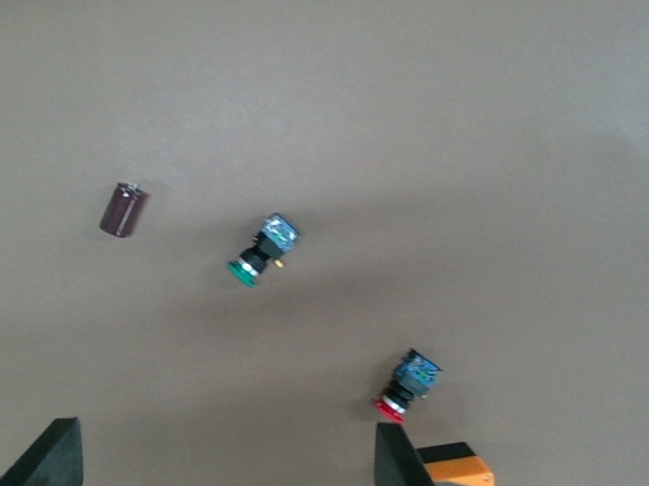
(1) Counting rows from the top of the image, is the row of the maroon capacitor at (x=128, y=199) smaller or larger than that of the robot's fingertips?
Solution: Smaller
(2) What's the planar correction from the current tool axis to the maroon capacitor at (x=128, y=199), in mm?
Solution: Left by 125 millimeters / up by 71 millimeters
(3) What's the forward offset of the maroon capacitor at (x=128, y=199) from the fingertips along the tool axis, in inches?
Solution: ~14.0 inches
